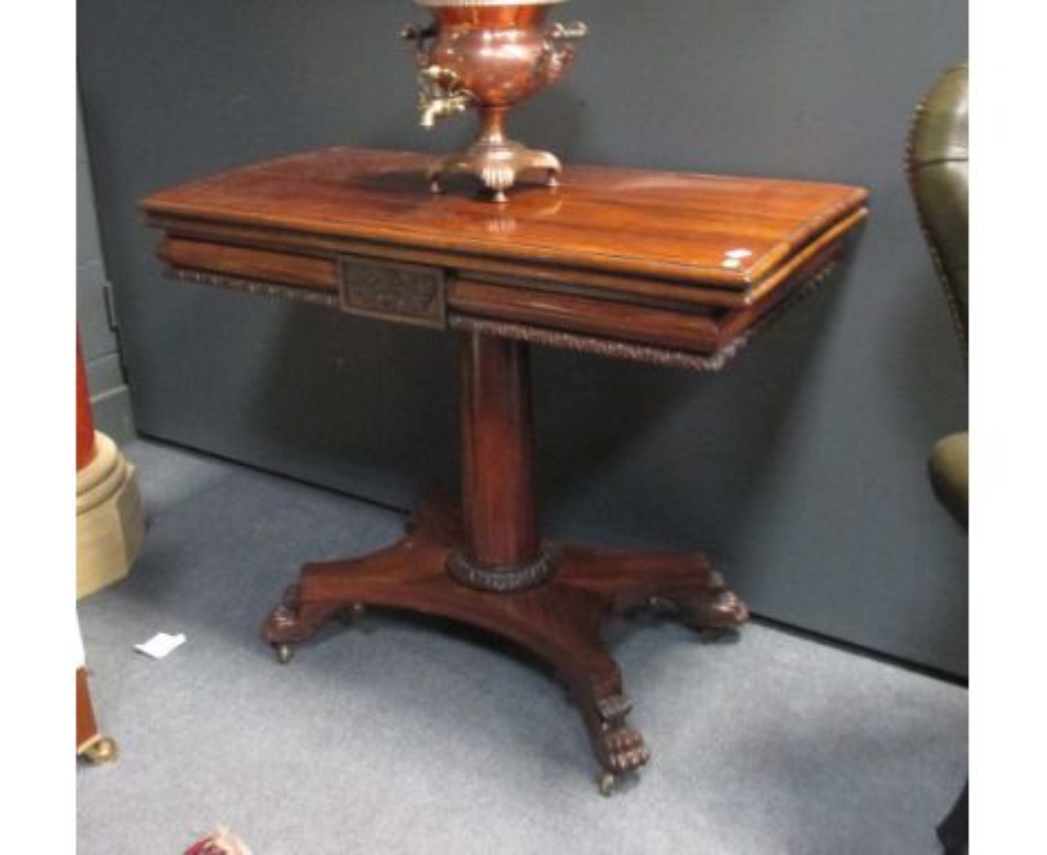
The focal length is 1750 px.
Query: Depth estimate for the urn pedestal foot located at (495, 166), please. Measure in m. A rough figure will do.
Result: 2.12 meters
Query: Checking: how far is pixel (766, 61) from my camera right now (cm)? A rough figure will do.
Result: 225 centimeters
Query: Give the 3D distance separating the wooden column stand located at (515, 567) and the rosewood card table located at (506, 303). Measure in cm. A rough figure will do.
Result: 53 centimeters
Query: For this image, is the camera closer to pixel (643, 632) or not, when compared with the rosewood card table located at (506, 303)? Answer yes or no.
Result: No
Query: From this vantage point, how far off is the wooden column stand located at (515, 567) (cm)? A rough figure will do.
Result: 241 centimeters
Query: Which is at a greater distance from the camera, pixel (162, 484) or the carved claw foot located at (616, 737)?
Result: Pixel (162, 484)
